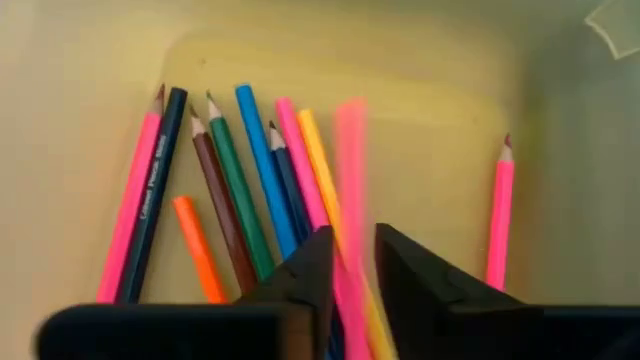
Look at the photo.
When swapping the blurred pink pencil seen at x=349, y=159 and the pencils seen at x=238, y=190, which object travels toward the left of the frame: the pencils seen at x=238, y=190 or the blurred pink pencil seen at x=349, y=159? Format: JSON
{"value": "the blurred pink pencil"}
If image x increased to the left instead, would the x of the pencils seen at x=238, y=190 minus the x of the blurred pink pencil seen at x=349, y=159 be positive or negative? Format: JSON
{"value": "positive"}
